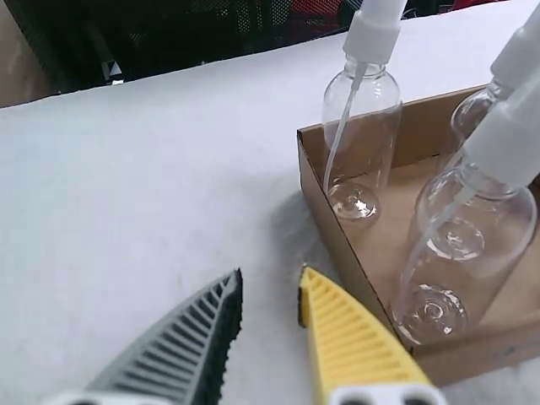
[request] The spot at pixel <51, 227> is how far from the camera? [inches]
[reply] 11.0
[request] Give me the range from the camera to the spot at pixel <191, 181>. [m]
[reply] 0.299
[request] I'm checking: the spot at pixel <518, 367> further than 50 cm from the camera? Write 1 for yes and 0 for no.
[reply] 0
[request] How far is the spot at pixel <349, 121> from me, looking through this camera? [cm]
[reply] 20.5
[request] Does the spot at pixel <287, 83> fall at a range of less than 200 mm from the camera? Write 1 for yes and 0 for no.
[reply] 0
